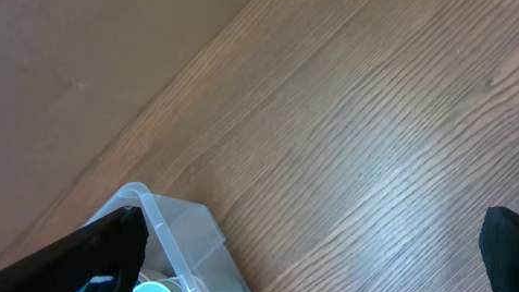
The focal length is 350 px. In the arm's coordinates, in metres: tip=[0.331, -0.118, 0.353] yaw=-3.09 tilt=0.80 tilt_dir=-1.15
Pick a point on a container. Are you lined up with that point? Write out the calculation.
Container: at (186, 253)
Going straight down, the gripper lands at: (415, 215)
Gap right in the image ≈ -0.238 m
Gap up in the image ≈ -0.042 m
Image right, in the arm's axes = (cos(yaw), sin(yaw)) = (cos(-3.09), sin(-3.09)) = (-0.999, -0.052)
Image up, in the arm's axes = (-sin(yaw), cos(yaw)) = (0.052, -0.999)
Move = gap right * image right + gap up * image up = -0.238 * (-0.999, -0.052) + (-0.042) * (0.052, -0.999) = (0.236, 0.054) m
Goal = tip + move = (0.331, -0.118) + (0.236, 0.054) = (0.567, -0.064) m
Distance to move = sqrt(0.236^2 + 0.054^2) = 0.242 m
Lined up (within 0.02 m)? 0.242 >= 0.02, so no
